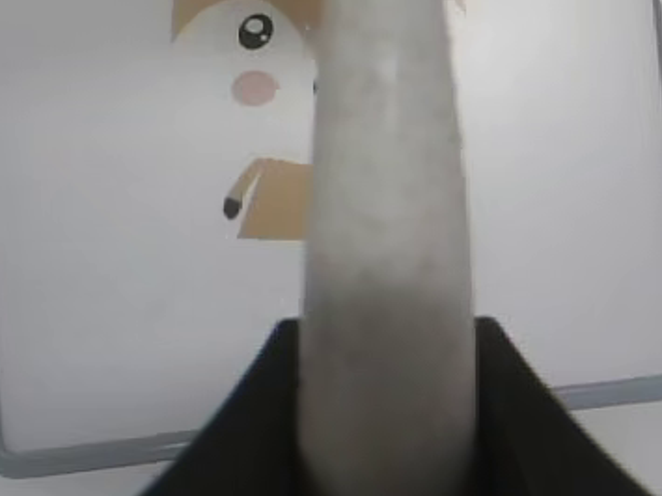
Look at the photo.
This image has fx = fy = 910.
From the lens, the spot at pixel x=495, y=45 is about two hundred seventy-five millimetres away.
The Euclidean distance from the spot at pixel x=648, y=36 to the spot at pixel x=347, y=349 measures two hundred nineteen millimetres.
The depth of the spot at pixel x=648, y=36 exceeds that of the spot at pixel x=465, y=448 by one hundred eighty millimetres.
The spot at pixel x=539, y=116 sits two hundred seventy-five millimetres from the camera.
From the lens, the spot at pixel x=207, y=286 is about two hundred eighty-three millimetres away.
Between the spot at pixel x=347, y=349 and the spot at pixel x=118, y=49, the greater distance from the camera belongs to the spot at pixel x=118, y=49.
